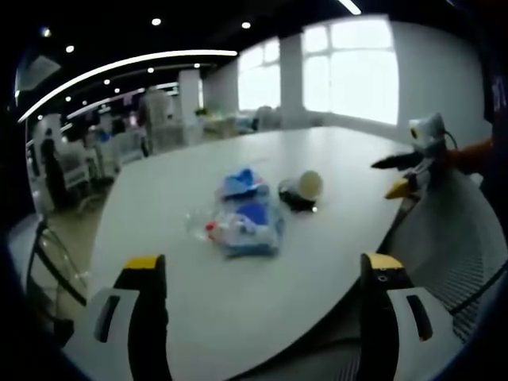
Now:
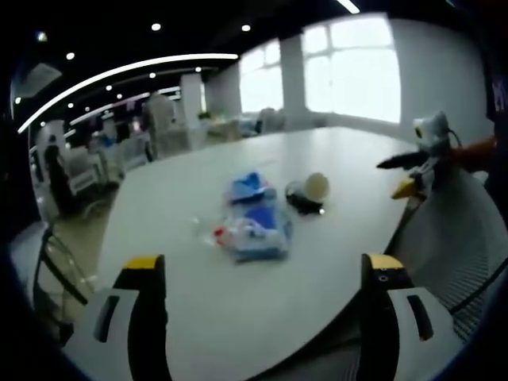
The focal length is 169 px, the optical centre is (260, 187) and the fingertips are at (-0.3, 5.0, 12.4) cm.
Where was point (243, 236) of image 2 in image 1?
[234, 231]
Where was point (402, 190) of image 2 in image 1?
[396, 190]
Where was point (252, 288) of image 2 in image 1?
[243, 284]
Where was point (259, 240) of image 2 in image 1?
[250, 235]
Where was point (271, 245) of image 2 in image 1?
[262, 241]
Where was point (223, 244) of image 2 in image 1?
[214, 239]
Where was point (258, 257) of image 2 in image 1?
[249, 253]
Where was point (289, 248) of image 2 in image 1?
[280, 244]
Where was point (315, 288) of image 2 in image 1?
[306, 286]
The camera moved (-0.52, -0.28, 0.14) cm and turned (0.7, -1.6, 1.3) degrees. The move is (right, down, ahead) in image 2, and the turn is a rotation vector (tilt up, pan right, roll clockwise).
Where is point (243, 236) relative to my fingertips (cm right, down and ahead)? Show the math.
In image 1: (234, 231)
Lens distortion: small
Without the rotation = (234, 231) rotated by (-0.7, 1.6, -1.3) degrees = (240, 234)
Disparity in x = 240 - 243 = -3 px, too small to triangulate
Depth by eye ≈ 29.1 cm
Right of the camera ≈ -3.2 cm
Down from the camera ≈ 8.7 cm
From the fingertips = (right, down, depth) - fingertips = (-3.2, 8.7, 29.1) - (-0.3, 5.0, 12.4) = (-2.9, 3.7, 16.7) cm
Between the fingers? no
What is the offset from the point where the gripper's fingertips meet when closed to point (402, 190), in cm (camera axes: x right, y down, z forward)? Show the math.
In image 1: (396, 190)
Lens distortion: too large to triangulate
Depth by eye ≈ 20.2 cm
Right of the camera ≈ 23.0 cm
Down from the camera ≈ 0.5 cm
From the fingertips = (right, down, depth) - fingertips = (23.0, 0.5, 20.2) - (-0.3, 5.0, 12.4) = (23.3, -4.5, 7.8) cm
Between the fingers? no
